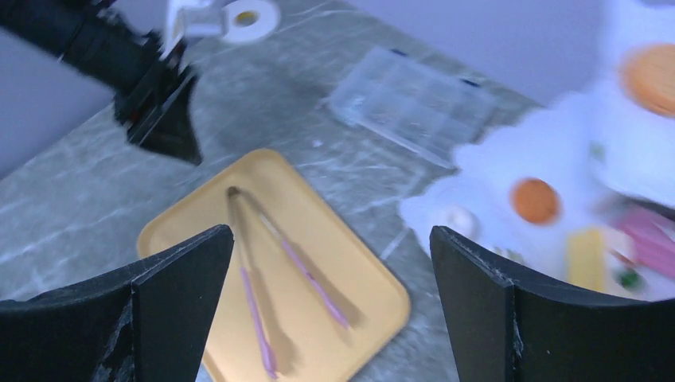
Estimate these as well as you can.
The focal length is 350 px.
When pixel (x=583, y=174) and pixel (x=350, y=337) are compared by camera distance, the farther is pixel (x=350, y=337).
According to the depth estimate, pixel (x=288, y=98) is 554 mm from the camera.
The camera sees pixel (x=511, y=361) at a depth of 78 mm.
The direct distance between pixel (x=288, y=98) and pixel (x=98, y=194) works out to 312 mm.
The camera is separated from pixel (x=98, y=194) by 491 mm.
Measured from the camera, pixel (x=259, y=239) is 446 mm away.
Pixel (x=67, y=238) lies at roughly 463 mm from the camera.
